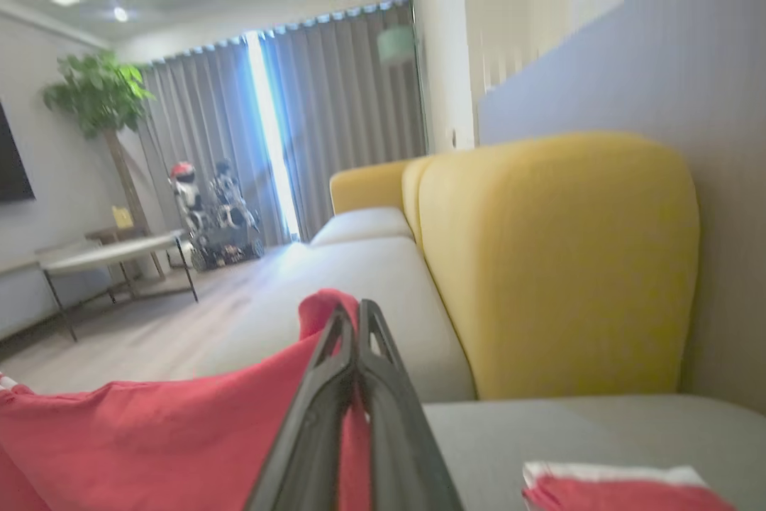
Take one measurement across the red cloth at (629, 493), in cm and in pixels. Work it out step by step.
Physical span ≈ 13.7 cm
Opposite edges: (523, 493), (714, 493)
Span in the image = 714 - 523 = 191 px
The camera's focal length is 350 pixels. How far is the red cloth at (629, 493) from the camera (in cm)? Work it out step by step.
Distance from the camera = focal length · physical span / span in the image = 350 · 13.7 / 191 = 25.1 cm
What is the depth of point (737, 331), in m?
0.44
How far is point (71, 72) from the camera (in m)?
2.67
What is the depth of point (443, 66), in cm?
219.1
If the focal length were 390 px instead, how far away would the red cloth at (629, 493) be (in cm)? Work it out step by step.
Distance from the camera = focal length · physical span / span in the image = 390 · 13.7 / 191 = 28.0 cm
